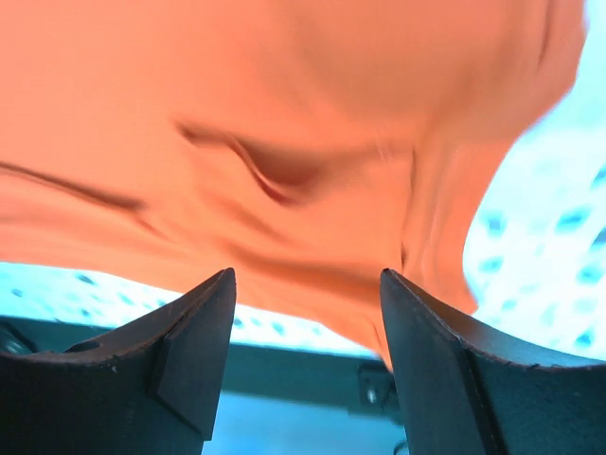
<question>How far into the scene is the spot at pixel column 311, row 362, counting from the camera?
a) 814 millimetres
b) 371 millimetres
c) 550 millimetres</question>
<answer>b) 371 millimetres</answer>
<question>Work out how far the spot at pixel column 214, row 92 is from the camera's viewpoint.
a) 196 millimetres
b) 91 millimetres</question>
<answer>a) 196 millimetres</answer>
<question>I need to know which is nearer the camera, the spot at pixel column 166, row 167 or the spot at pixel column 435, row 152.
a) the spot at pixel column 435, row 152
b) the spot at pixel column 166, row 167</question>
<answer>a) the spot at pixel column 435, row 152</answer>
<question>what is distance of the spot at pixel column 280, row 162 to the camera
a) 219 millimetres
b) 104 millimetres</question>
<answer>a) 219 millimetres</answer>
